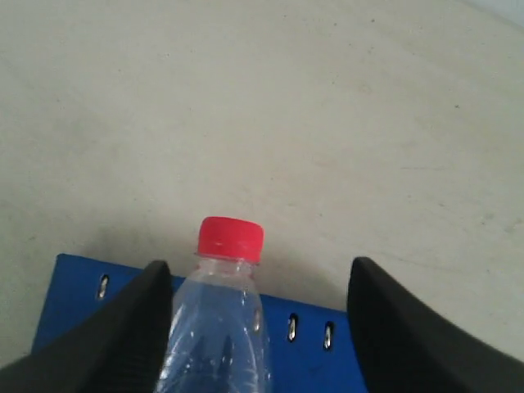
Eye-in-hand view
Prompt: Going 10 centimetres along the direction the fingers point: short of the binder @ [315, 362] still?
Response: No.

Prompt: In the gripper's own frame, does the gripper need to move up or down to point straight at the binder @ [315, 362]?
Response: Down.

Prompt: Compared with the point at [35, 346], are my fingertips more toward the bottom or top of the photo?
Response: Top.

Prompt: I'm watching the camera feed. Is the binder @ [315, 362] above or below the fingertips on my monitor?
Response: Below.

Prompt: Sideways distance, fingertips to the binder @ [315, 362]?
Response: 3.0 centimetres to the right.

